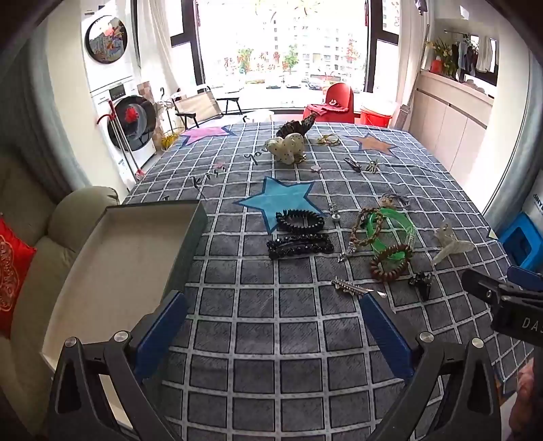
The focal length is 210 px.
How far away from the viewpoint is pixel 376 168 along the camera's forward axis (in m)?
0.380

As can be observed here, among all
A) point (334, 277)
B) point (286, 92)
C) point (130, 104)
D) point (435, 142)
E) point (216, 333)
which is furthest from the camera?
point (286, 92)

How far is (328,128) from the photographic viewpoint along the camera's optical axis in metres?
0.543

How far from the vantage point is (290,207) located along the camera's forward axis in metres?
0.305

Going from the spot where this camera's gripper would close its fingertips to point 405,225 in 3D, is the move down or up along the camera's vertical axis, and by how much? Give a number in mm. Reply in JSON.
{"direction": "up", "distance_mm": 44}

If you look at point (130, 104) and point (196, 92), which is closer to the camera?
point (130, 104)

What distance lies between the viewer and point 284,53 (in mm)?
1494

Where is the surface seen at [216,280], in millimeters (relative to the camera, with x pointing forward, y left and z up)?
(229, 65, -55)

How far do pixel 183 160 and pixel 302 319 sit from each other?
0.434 m

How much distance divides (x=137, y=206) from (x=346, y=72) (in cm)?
226.4

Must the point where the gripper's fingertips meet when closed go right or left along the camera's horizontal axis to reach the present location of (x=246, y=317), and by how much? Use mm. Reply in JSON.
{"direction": "left", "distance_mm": 27}

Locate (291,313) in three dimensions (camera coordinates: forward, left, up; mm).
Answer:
(201, -18, -82)

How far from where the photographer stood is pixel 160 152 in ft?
5.906

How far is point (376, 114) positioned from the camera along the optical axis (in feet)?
4.990

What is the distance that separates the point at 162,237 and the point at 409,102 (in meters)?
2.327

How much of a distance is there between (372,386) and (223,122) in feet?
5.803

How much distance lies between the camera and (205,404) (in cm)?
13.6

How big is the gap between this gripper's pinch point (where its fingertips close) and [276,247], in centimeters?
12.1

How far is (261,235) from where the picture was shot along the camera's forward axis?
0.896 ft

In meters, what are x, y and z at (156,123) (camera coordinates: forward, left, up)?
(1.516, 1.072, 0.991)

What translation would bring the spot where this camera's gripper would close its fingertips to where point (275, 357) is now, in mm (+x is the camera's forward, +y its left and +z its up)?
(39, -2, -81)

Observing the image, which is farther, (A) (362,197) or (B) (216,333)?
(A) (362,197)

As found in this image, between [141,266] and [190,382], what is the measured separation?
0.165m

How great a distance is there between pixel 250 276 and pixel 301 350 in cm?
9.8

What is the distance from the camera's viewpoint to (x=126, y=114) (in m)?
1.153

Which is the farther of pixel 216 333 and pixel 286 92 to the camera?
pixel 286 92

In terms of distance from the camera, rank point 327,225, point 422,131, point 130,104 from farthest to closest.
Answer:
point 422,131
point 130,104
point 327,225
